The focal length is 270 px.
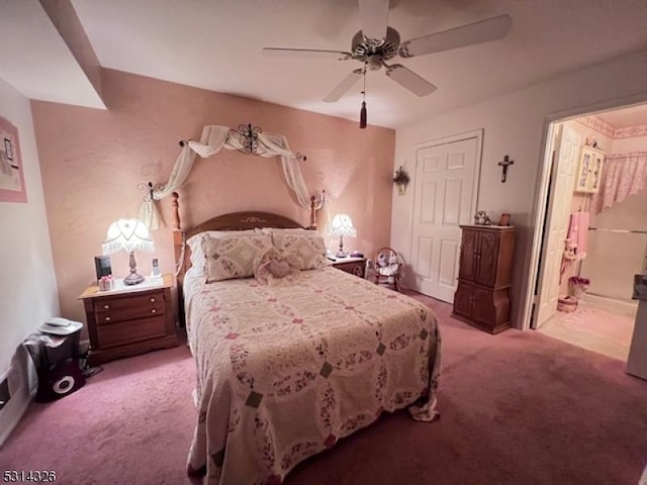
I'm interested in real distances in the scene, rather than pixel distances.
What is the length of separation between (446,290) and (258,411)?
338 centimetres

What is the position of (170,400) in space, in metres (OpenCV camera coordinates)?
(-1.11, 1.15, 1.95)

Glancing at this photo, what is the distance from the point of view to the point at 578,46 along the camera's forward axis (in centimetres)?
208

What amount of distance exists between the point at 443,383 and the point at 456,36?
7.81 ft

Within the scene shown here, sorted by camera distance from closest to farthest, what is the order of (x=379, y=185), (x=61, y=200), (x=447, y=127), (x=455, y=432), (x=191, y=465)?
(x=191, y=465) → (x=455, y=432) → (x=61, y=200) → (x=447, y=127) → (x=379, y=185)

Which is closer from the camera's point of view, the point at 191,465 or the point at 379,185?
the point at 191,465

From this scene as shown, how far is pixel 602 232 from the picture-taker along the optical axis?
3.90 metres

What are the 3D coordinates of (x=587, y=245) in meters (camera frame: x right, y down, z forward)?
(3.94, 0.04, 4.01)

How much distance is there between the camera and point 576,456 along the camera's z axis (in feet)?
5.06

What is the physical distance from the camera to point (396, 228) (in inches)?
180

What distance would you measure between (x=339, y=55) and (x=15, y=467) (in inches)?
118

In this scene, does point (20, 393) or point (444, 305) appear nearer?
point (20, 393)

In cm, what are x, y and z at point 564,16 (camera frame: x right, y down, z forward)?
(154, -144, 172)

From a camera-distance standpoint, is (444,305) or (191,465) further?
(444,305)

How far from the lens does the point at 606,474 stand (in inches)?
56.6

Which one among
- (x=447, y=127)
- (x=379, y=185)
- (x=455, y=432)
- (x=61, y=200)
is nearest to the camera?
(x=455, y=432)

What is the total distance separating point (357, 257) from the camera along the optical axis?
3.76 metres

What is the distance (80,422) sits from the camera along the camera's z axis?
174 centimetres

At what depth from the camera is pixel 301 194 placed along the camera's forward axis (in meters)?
3.51

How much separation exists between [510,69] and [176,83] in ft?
10.6

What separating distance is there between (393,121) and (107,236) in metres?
3.84

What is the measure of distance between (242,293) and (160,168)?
1.71m

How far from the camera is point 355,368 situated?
1.54 m
